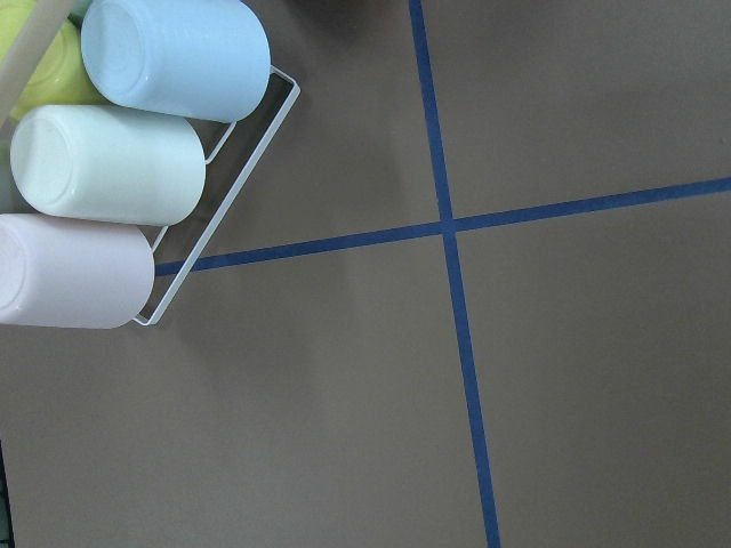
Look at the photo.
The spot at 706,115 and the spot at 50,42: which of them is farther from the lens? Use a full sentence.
Depth comparison of the spot at 706,115 and the spot at 50,42: the farther is the spot at 706,115.
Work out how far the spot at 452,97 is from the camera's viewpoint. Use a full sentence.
The camera is separated from the spot at 452,97 by 40.9cm.
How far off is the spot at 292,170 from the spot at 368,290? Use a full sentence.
distance from the spot at 368,290 to the spot at 292,170 is roughly 11.3cm
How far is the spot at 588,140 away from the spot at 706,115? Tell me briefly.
Straight-line distance, the spot at 588,140 to the spot at 706,115: 8.6cm.
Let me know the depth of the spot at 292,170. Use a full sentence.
The picture puts the spot at 292,170 at a depth of 42.2cm.
